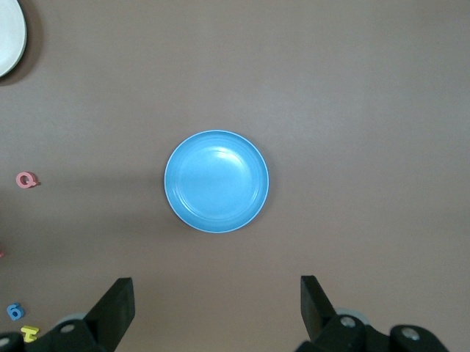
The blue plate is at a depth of 55 centimetres.
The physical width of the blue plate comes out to 20 centimetres.
